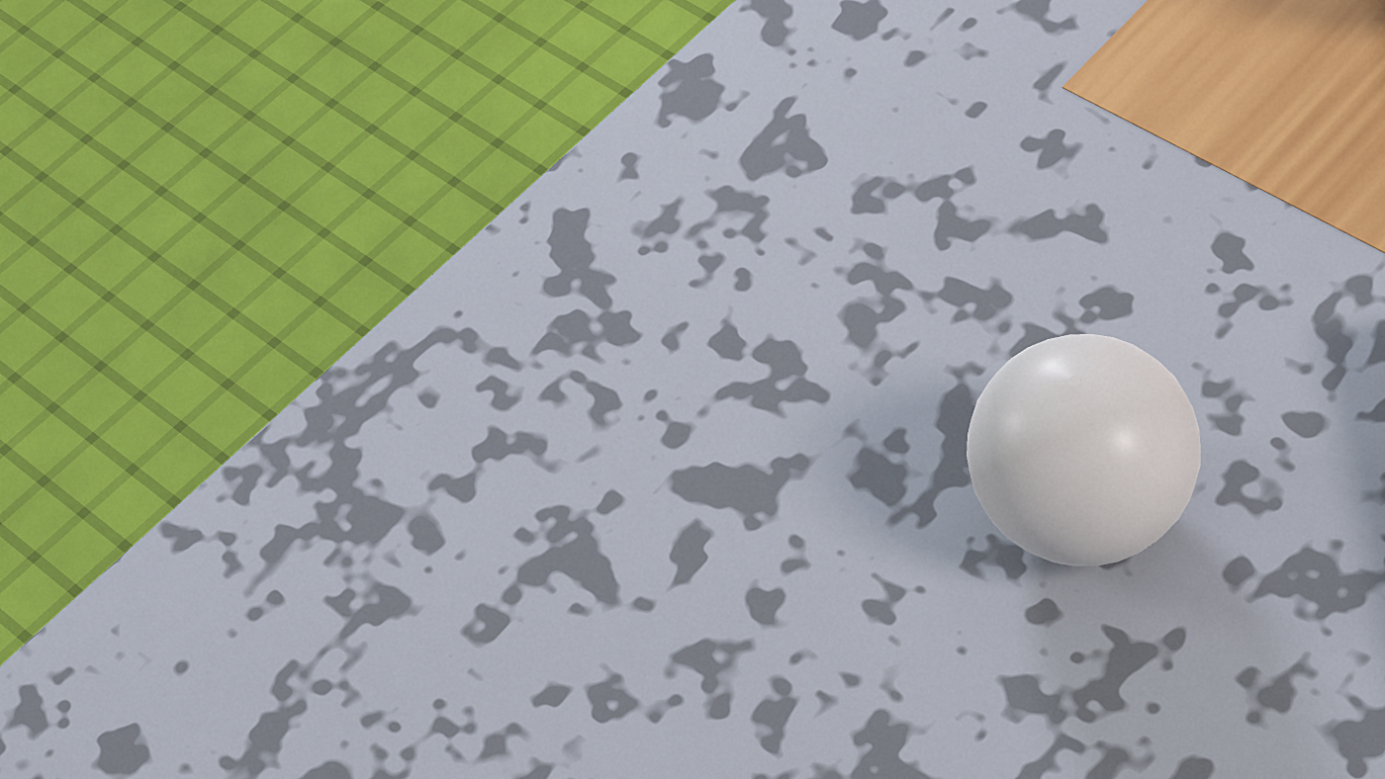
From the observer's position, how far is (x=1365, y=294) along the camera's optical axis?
555 mm

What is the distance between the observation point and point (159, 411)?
5.908 feet

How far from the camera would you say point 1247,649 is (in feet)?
1.688

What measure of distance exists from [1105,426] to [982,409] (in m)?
0.024

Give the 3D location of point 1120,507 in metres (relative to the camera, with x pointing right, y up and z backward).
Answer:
(0.071, -0.020, -0.503)

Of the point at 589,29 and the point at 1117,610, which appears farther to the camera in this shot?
the point at 589,29

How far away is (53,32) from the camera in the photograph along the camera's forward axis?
201.6 cm

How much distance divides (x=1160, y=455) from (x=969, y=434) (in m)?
0.035

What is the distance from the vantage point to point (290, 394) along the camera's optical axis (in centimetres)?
179.1

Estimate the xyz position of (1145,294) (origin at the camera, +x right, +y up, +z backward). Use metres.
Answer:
(0.084, 0.018, -0.564)

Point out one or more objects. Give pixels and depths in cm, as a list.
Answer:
- ball (1083, 450): 50.1 cm

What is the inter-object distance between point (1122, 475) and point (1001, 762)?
0.173ft

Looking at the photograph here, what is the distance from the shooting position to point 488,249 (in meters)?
0.599

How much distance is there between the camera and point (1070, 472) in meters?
0.501

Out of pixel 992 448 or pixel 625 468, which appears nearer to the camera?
pixel 992 448

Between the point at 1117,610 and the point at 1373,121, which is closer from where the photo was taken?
the point at 1117,610

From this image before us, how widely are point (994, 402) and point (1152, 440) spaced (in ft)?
0.090

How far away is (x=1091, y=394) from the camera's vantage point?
1.651 ft
